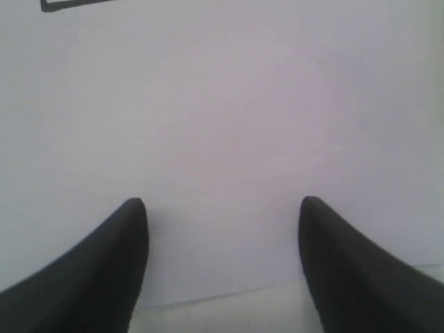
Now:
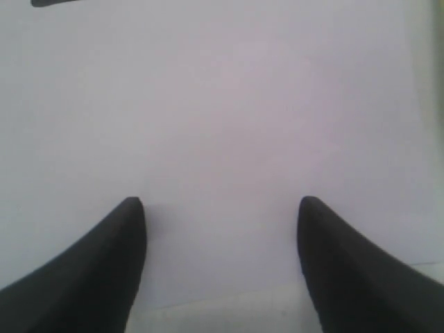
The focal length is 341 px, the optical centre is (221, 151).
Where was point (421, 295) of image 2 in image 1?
on the gripper
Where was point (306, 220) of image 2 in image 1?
on the gripper
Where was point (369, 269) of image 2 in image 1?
on the gripper
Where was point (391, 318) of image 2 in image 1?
on the gripper
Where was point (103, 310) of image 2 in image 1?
on the gripper
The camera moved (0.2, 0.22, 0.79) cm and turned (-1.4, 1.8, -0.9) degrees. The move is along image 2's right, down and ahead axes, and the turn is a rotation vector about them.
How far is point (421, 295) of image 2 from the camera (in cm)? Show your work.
Match in image 1: it moves with the camera, so can't triangulate
Depth by eye ≈ 6.5 cm
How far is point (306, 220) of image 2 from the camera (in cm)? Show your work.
Match in image 1: it moves with the camera, so can't triangulate
Depth by eye ≈ 10.9 cm
